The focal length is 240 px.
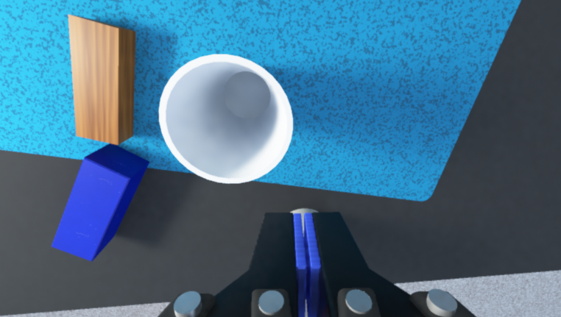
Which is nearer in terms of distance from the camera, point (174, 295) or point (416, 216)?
point (416, 216)

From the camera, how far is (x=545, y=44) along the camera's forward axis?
0.680ft

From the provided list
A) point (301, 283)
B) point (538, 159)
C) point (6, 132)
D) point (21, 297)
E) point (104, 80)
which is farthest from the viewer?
point (21, 297)

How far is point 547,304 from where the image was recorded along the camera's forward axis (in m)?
1.307

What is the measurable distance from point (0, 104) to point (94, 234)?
137 millimetres

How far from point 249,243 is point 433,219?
0.708ft

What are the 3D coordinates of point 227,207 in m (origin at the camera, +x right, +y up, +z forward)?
(-0.056, -0.054, 0.265)

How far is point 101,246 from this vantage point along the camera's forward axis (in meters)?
0.247

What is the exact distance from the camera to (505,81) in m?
0.219

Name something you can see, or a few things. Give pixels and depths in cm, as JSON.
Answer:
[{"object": "block", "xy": [102, 79], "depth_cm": 19.0}, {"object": "cup", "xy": [225, 118], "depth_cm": 20.3}]

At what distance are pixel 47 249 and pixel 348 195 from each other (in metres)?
0.342

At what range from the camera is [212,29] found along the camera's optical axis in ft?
0.652

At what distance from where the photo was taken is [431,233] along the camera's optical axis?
286 mm

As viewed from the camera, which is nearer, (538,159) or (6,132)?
(6,132)

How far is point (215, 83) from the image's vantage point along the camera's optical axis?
18.1cm

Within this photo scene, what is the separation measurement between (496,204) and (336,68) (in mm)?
245

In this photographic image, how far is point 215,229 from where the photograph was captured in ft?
0.907

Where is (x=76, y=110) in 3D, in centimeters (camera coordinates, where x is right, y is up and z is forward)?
(-16.1, 3.8, 19.8)
